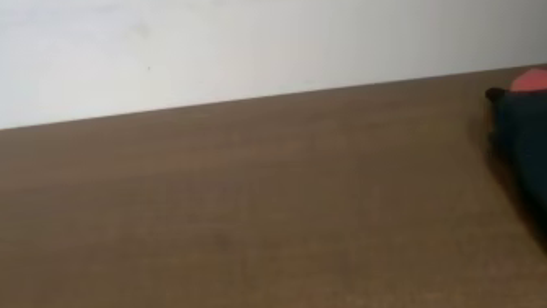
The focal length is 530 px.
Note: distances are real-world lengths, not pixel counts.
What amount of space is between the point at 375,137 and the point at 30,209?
0.330m

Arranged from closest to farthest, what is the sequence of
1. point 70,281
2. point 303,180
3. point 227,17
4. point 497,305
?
point 497,305 < point 70,281 < point 303,180 < point 227,17

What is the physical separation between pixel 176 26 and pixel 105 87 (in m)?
0.111

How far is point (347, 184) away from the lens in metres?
0.454

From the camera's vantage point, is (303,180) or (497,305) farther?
(303,180)

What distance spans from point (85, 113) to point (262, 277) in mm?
359

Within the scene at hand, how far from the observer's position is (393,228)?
397mm

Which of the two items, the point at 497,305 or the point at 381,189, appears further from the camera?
the point at 381,189

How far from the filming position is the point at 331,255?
1.238ft

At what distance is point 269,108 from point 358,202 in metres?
0.205

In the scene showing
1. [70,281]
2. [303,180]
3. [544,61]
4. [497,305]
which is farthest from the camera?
[544,61]

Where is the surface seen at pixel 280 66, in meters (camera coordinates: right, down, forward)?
(0.007, -0.101, 0.615)

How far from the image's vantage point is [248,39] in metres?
0.596

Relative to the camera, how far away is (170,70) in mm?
601

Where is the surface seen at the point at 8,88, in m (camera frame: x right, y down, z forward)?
(-0.310, -0.077, 0.588)

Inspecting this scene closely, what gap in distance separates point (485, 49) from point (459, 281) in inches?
14.49

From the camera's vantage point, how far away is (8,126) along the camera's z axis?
0.610 metres

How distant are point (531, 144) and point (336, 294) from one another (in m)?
0.205

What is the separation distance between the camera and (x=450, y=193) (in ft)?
1.419

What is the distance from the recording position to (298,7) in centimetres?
58.5

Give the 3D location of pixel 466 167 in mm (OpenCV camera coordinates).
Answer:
(160, 11, 464)

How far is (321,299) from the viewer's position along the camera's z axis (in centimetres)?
34.0

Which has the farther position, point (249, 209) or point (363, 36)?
point (363, 36)
